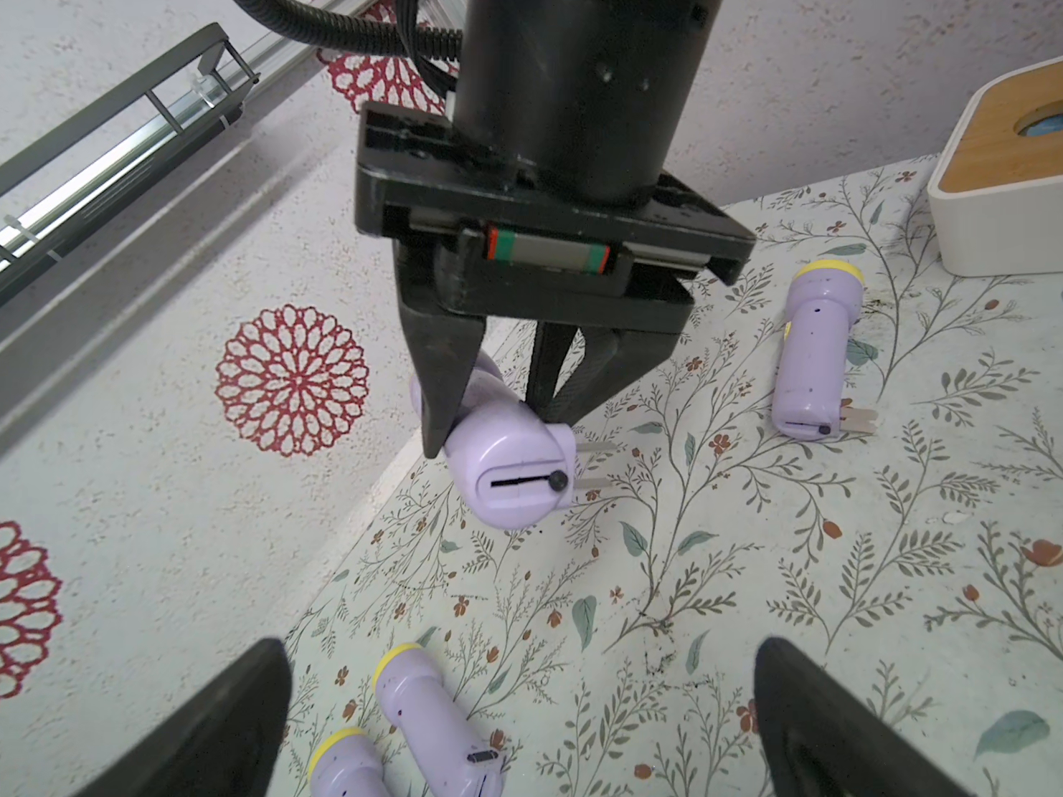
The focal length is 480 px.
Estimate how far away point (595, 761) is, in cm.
26.5
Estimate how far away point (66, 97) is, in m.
0.43
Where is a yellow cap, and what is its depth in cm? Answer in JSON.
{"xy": [350, 732], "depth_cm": 34.4}
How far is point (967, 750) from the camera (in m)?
0.19
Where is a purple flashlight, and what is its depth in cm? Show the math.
Pixel: (828, 284)
Endpoints: (805, 440), (829, 260)
Size in pixels = sqrt((829 - 805)^2 + (440 - 260)^2) = 182 px
Actual size: about 12.6 cm
Distance = focal length * actual size / size in pixels = 480 * 12.6 / 182 = 33.2 cm
